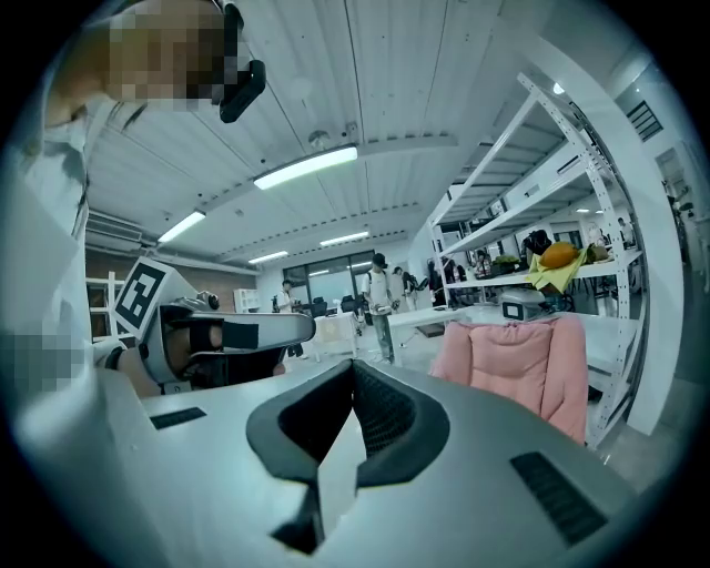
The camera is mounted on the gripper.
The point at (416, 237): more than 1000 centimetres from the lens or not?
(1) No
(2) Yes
(1)
